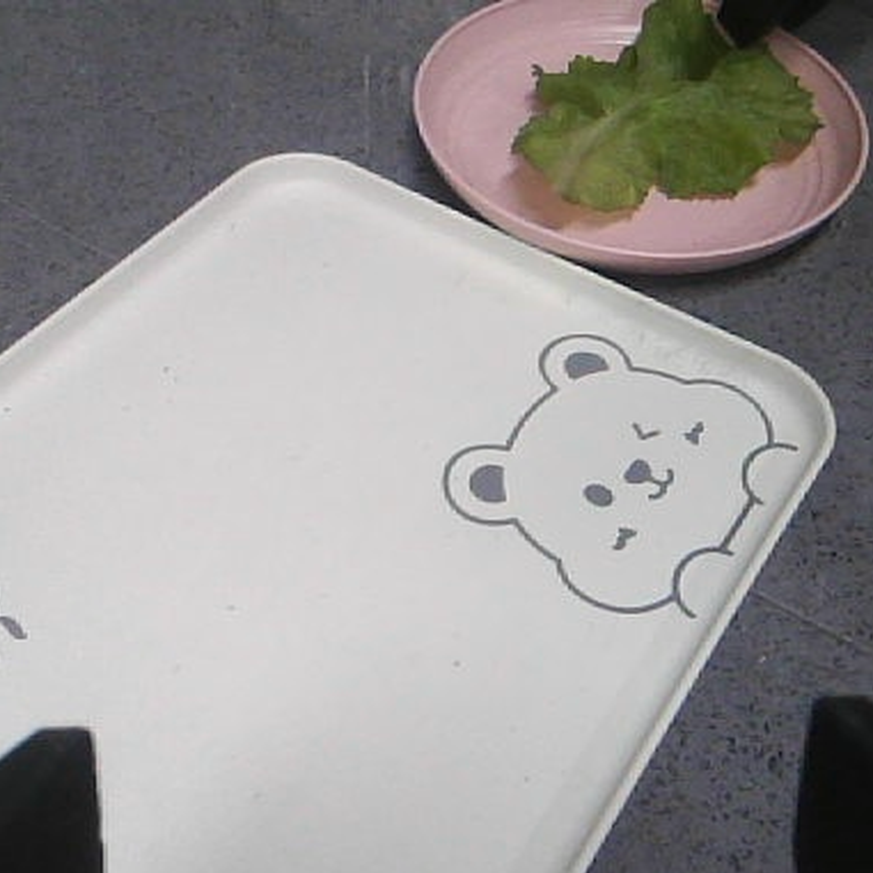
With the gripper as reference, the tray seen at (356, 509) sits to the left.
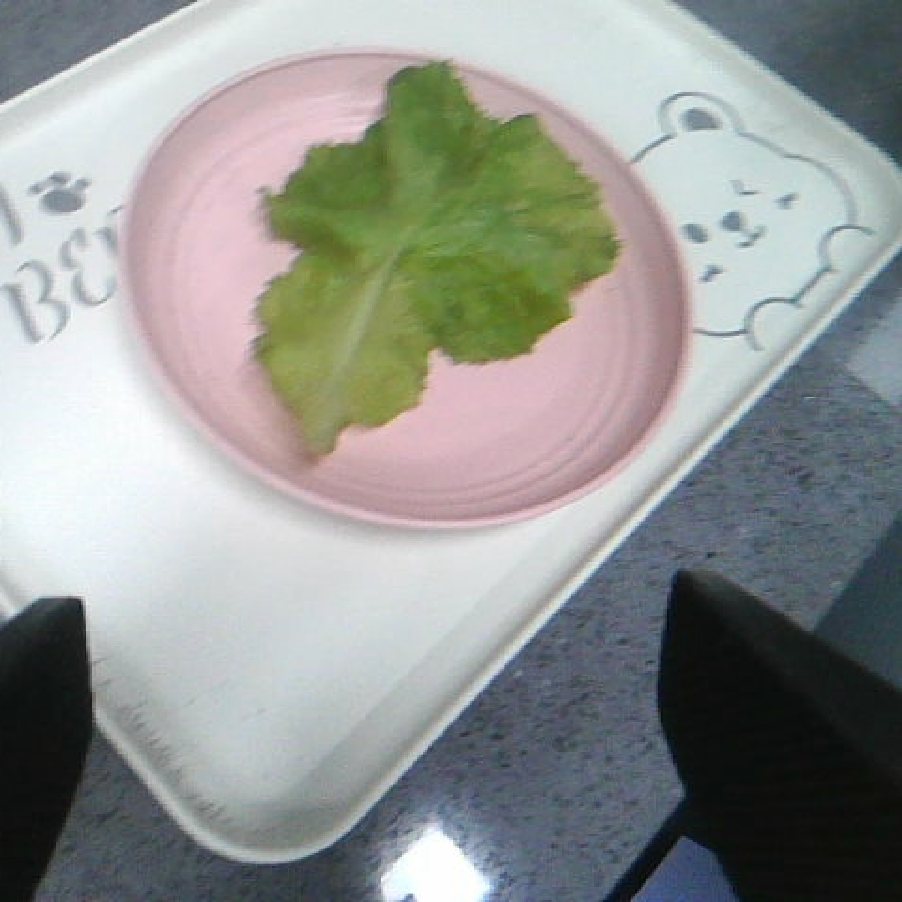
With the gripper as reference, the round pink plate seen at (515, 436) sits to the right.
